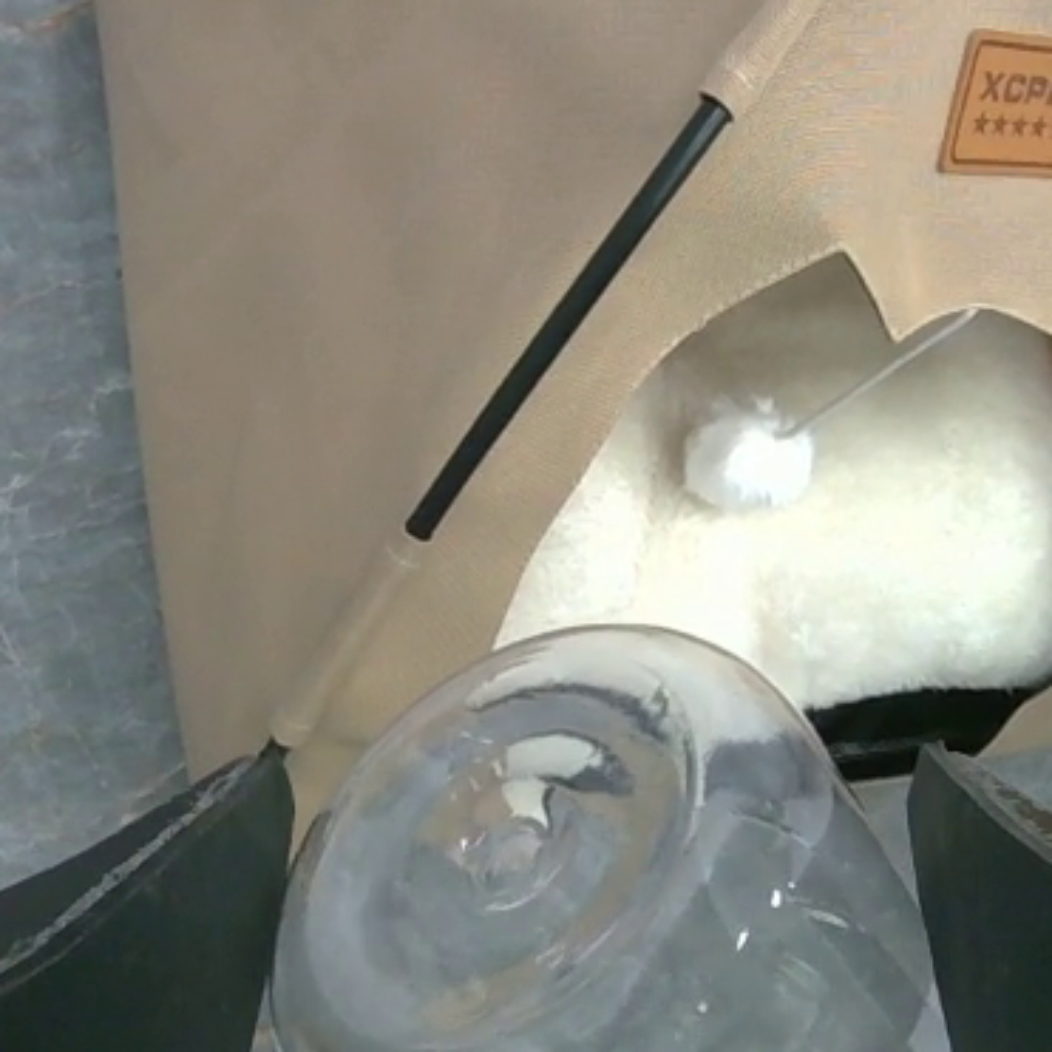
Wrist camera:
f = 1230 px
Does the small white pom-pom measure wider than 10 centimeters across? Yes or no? no
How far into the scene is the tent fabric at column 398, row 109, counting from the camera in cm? 32.0
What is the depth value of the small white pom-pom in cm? 38.9
